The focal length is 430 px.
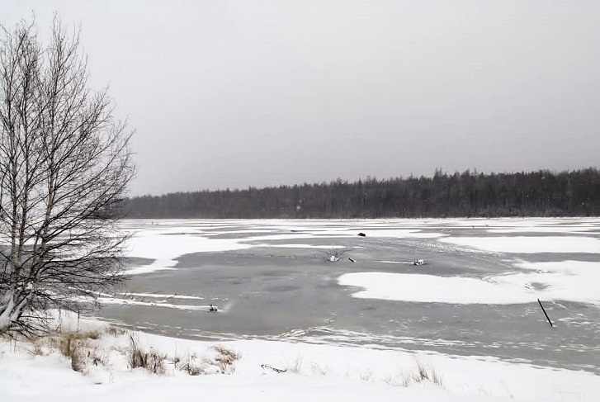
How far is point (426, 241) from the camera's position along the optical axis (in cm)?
3188

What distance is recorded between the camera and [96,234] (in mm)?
8703

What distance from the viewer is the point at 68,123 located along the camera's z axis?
820cm

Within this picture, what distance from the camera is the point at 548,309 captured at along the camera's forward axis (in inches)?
473

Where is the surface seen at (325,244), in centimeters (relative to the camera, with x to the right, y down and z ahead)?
(184, 314, 3061)

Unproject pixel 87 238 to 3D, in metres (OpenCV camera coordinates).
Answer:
(-4.24, 0.74, 8.53)

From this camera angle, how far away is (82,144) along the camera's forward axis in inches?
325

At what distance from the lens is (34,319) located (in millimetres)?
9188

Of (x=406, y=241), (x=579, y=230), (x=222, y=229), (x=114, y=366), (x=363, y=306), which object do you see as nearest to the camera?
(x=114, y=366)

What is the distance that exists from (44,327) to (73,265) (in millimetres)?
1283

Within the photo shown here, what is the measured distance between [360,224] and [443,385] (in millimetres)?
58603

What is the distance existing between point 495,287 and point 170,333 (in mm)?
11106

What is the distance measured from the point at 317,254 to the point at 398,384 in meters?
18.9

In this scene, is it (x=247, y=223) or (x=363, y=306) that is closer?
(x=363, y=306)

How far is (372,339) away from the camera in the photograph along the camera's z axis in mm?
9547

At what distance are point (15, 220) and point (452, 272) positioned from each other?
15.9 metres

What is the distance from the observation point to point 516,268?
18938 millimetres

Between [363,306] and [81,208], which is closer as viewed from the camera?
[81,208]

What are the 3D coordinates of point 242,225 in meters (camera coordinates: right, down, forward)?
(-8.94, 3.83, 65.94)

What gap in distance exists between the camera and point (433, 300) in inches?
526

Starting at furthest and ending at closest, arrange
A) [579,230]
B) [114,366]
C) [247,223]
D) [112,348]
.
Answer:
[247,223] → [579,230] → [112,348] → [114,366]

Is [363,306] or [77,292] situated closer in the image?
[77,292]

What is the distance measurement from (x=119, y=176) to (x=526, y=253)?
2250 cm
